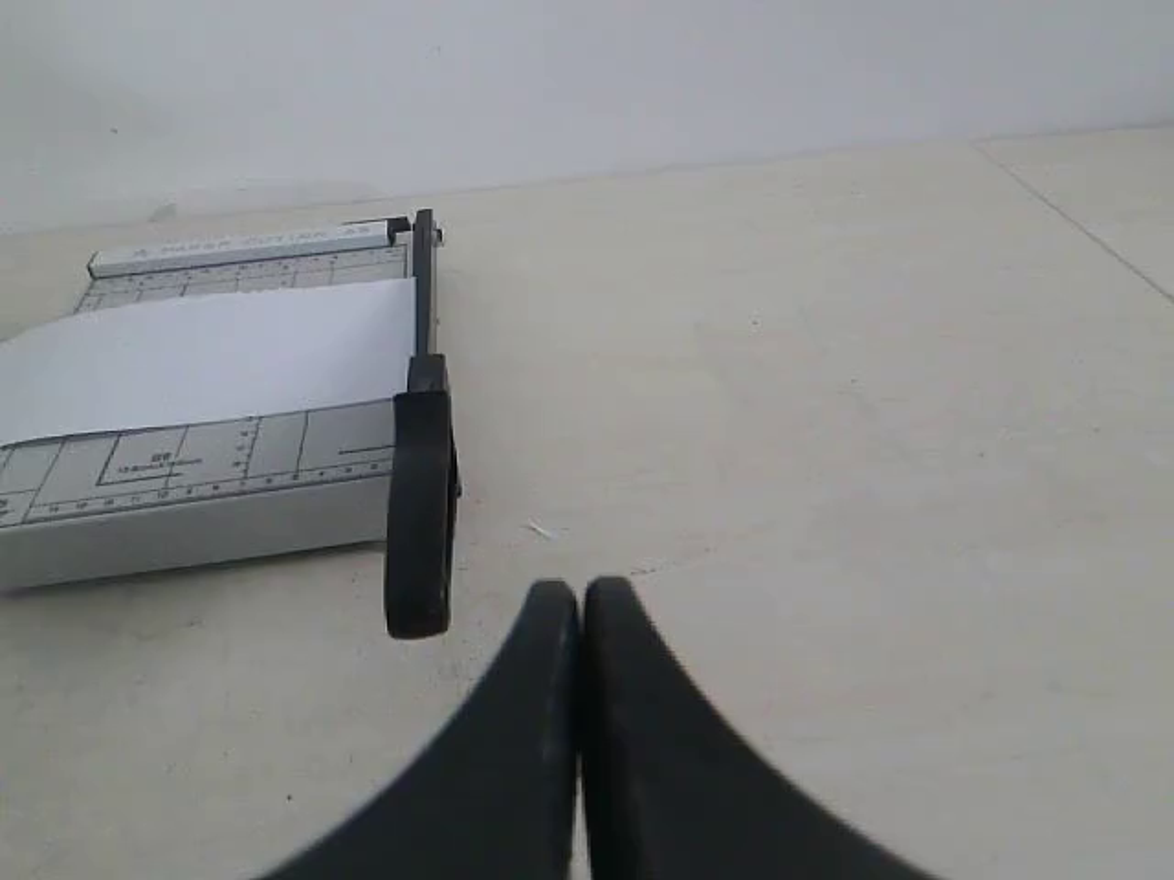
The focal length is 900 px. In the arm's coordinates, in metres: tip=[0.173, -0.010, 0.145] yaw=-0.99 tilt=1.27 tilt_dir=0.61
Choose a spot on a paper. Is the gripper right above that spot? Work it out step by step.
Paper: pixel (204, 358)
Spot straight below the gripper: below the picture
Offset right in the picture: about -0.189 m
Offset up in the picture: about 0.279 m
Picture right, in the arm's axes = (cos(yaw), sin(yaw)) = (cos(-0.99), sin(-0.99)) = (0.549, -0.836)
Picture up, in the arm's axes = (-sin(yaw), cos(yaw)) = (0.836, 0.549)
Move = offset right * picture right + offset up * picture up = -0.189 * (0.549, -0.836) + 0.279 * (0.836, 0.549) = (0.129, 0.311) m
Goal = tip + move = (0.173, -0.010) + (0.129, 0.311) = (0.302, 0.301) m
Length of the move = sqrt(0.129^2 + 0.311^2) = 0.337 m
Lined up (within 0.02 m)? 0.337 >= 0.02, so no
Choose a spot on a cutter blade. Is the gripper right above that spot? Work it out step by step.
Cutter blade: pixel (419, 497)
Spot straight below the gripper: below the picture
Offset right in the picture: about -0.061 m
Offset up in the picture: about 0.143 m
Picture right, in the arm's axes = (cos(yaw), sin(yaw)) = (cos(-0.99), sin(-0.99)) = (0.549, -0.836)
Picture up, in the arm's axes = (-sin(yaw), cos(yaw)) = (0.836, 0.549)
Move = offset right * picture right + offset up * picture up = -0.061 * (0.549, -0.836) + 0.143 * (0.836, 0.549) = (0.086, 0.130) m
Goal = tip + move = (0.173, -0.010) + (0.086, 0.130) = (0.259, 0.120) m
Length of the move = sqrt(0.086^2 + 0.130^2) = 0.156 m
Lined up (within 0.02 m)? 0.156 >= 0.02, so no
